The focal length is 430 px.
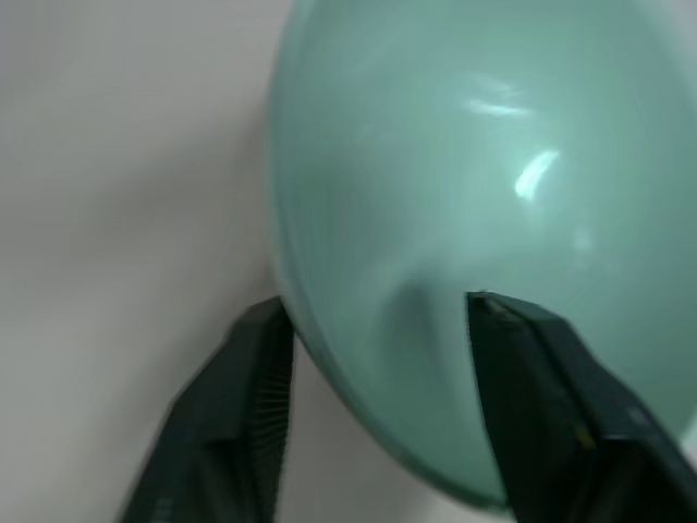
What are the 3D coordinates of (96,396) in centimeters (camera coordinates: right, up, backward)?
(-5.7, -3.1, -9.9)

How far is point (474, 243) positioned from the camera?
0.13m

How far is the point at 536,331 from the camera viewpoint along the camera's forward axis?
2.88 inches

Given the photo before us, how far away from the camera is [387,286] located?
4.43 inches

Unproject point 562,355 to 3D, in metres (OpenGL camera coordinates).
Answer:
(0.035, -0.015, -0.067)

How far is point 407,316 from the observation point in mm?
112

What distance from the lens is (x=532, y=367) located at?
0.224ft

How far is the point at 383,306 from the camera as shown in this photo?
11.0cm

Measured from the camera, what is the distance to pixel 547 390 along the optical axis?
2.53 inches

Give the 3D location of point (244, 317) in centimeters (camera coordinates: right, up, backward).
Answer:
(-1.8, -1.1, -8.0)

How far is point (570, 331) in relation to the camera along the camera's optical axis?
0.07 metres

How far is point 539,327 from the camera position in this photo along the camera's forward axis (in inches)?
2.88
